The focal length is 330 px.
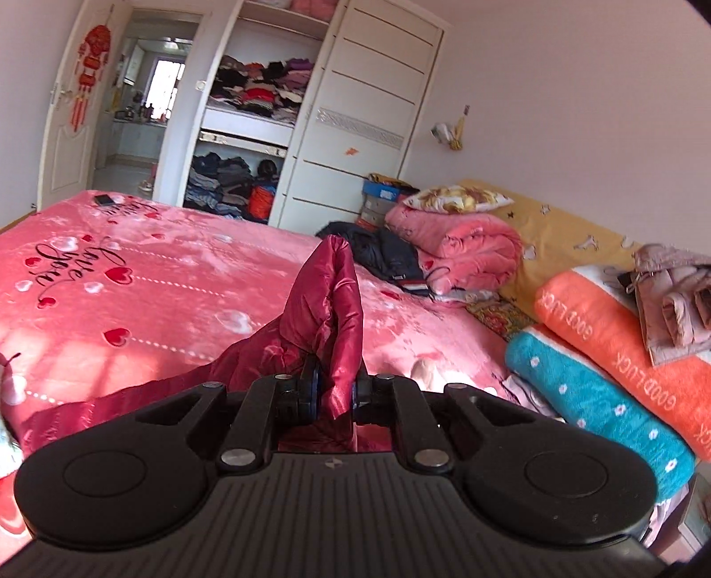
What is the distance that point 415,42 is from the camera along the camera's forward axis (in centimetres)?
217.7

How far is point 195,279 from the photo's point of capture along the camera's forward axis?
78.4 centimetres

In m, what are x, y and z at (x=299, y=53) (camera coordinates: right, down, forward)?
(-0.343, -1.956, 2.303)

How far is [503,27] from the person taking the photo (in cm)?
161.8

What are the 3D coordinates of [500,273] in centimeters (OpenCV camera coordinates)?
(67.1, -4.8, 127.7)

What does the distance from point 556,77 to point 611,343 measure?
1.603 m

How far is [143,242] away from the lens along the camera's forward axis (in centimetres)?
88.5

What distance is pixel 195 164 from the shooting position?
228.2cm

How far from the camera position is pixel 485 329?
43.55 inches

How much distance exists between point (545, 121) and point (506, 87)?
0.457 meters

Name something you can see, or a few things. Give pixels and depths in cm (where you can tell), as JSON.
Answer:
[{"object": "red jacket", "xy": [329, 311]}, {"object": "bed", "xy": [178, 276], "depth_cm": 76.3}]

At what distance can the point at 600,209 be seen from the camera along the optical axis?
1.089 meters

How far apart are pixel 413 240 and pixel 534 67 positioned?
1.393 metres

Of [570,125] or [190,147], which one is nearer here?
[570,125]

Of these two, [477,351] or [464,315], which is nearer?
[477,351]

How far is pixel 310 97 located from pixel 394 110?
0.689m

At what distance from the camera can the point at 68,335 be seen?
421 mm

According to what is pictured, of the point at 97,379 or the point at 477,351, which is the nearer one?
the point at 97,379
